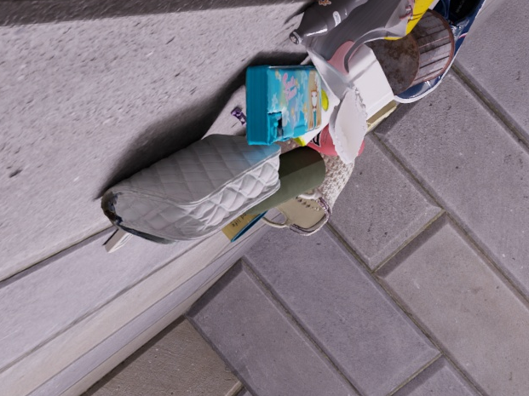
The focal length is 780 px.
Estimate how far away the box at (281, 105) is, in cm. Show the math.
Edge pixels: (245, 106), (328, 106)
True size ≈ 10.6 cm
Size in the image = 328 − 245 = 83 px
Distance = focal length × true size / size in the image = 780 × 10.6 / 83 = 99.6 cm
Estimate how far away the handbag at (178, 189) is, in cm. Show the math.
Edge pixels: (119, 229), (278, 146)
True size ≈ 21.0 cm
Size in the image = √((278 − 119)² + (229 − 146)²) = 179 px
Distance = focal length × true size / size in the image = 780 × 21.0 / 179 = 91.5 cm
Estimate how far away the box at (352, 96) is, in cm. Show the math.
Edge pixels: (315, 50), (345, 163)
True size ≈ 15.2 cm
Size in the image = √((345 − 315)² + (163 − 50)²) = 117 px
Distance = focal length × true size / size in the image = 780 × 15.2 / 117 = 101.3 cm
